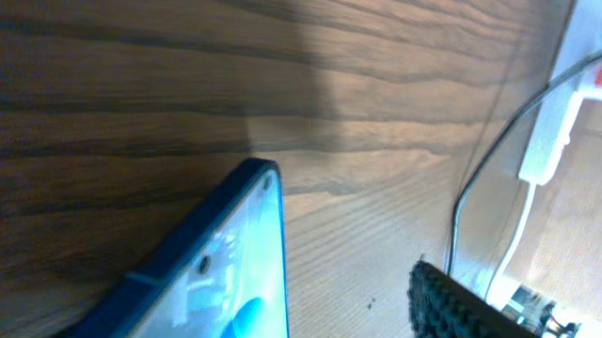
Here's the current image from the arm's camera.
[request] i need the depth for the socket seen at column 587, row 77
a. 28.1 cm b. 41.8 cm
[reply] a. 28.1 cm
[request] i need the depth for the spot at column 470, row 25
a. 16.9 cm b. 28.8 cm
[reply] a. 16.9 cm
[request] i need the depth for the spot at column 197, row 84
a. 8.0 cm b. 27.0 cm c. 49.6 cm d. 14.7 cm
[reply] a. 8.0 cm
[request] i need the depth for the spot at column 405, row 175
a. 4.0 cm b. 8.4 cm c. 17.3 cm d. 35.8 cm
[reply] c. 17.3 cm
[request] i need the depth for the spot at column 97, row 224
a. 7.4 cm b. 4.8 cm c. 11.6 cm d. 18.2 cm
[reply] a. 7.4 cm
[request] i need the depth for the spot at column 137, row 142
a. 4.1 cm b. 7.5 cm
[reply] b. 7.5 cm
[request] what depth is the spot at column 108, row 172 at
a. 7.3 cm b. 1.5 cm c. 4.3 cm d. 2.5 cm
[reply] a. 7.3 cm
